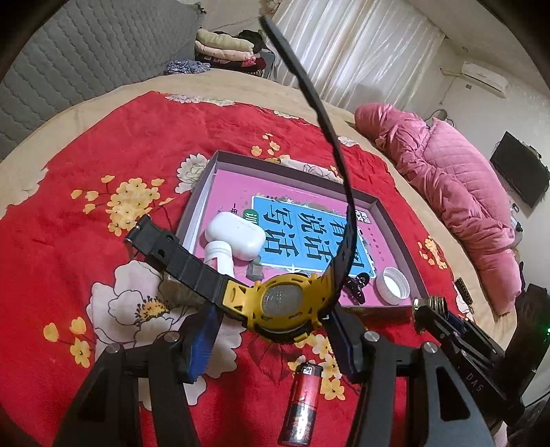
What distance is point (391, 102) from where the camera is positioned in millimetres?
2188

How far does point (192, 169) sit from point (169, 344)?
0.268 meters

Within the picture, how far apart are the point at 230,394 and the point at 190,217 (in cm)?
17.1

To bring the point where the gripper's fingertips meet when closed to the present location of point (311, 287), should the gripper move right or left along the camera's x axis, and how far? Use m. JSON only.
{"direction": "right", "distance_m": 0.020}

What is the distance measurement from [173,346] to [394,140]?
3.408ft

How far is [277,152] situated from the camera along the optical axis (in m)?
0.403

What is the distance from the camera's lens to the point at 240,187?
0.292 meters

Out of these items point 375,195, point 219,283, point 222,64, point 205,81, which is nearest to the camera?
point 219,283

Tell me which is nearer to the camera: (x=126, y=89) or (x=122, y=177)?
(x=122, y=177)

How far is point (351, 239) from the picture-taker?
0.245 ft

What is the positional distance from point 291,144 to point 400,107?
308.8 cm

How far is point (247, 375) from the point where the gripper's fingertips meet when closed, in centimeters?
8.1

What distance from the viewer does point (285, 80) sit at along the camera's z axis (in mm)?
2119

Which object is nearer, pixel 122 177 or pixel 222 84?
pixel 122 177

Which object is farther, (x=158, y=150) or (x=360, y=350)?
(x=158, y=150)

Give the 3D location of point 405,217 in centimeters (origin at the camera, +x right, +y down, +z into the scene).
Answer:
(32.9, -5.7, 44.6)

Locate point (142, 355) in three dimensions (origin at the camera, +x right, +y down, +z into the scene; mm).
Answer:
(-52, 46, 63)

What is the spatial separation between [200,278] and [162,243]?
2.6 centimetres

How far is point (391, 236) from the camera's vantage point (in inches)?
12.44

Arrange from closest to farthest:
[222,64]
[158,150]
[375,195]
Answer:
[158,150]
[375,195]
[222,64]

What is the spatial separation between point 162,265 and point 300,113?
2.951ft

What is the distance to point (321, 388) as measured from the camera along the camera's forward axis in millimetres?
153

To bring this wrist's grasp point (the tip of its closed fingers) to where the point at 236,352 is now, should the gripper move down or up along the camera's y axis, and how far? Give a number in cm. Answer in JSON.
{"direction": "down", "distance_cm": 5.9}

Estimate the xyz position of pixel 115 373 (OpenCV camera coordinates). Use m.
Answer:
(-0.056, 0.047, 0.048)

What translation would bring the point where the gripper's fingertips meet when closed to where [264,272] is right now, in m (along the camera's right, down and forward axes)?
(-0.008, -0.003, 0.079)

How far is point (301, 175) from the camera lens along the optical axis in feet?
1.077

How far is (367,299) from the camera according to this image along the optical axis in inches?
8.91
